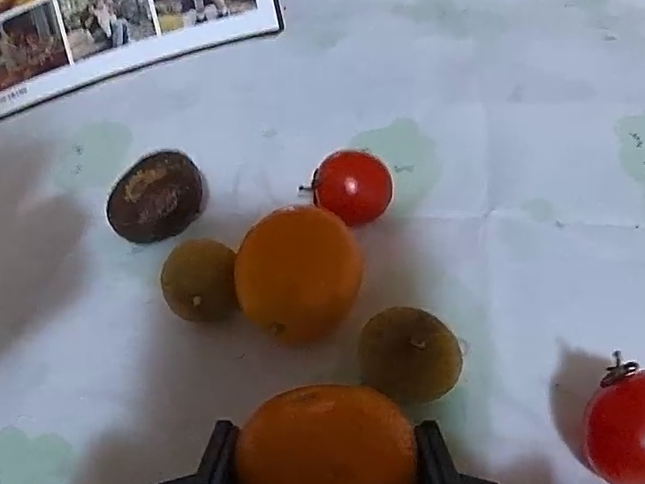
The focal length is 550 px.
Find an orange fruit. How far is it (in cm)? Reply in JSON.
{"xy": [325, 457], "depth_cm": 10.1}
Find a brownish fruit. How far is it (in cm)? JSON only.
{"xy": [408, 354], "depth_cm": 13.0}
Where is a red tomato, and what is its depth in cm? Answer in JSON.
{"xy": [634, 418], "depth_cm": 10.6}
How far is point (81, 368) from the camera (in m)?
0.166
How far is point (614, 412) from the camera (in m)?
0.110
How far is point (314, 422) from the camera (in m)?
0.104
